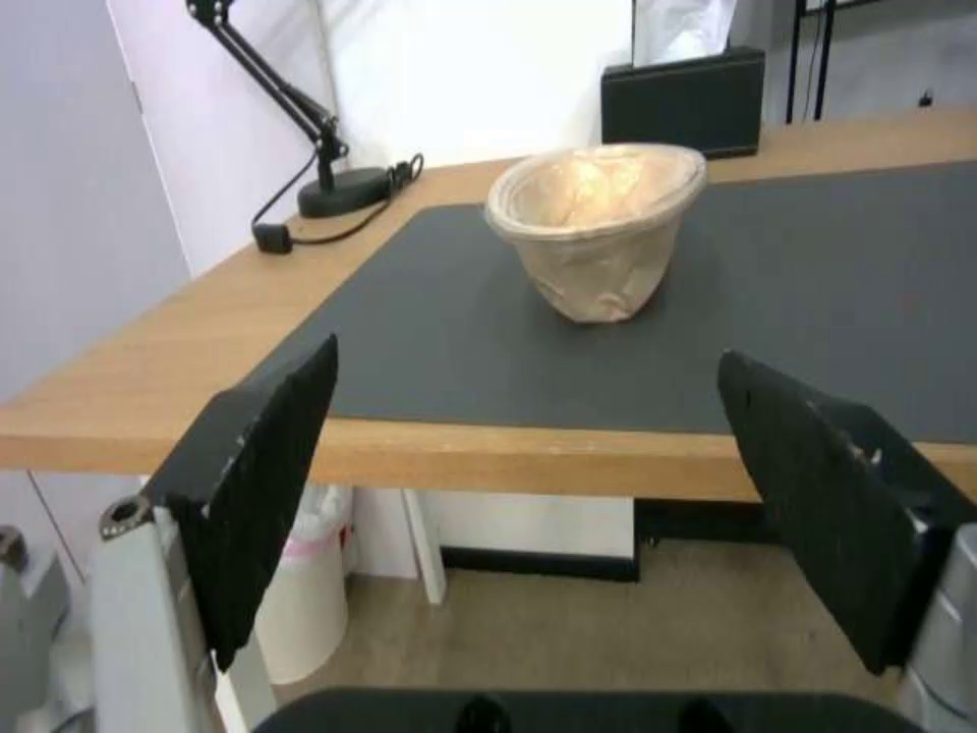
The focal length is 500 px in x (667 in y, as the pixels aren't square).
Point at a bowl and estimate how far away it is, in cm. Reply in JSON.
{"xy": [595, 230], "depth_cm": 27.0}
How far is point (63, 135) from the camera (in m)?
0.82
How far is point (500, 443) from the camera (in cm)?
27.6
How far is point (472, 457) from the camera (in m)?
0.28
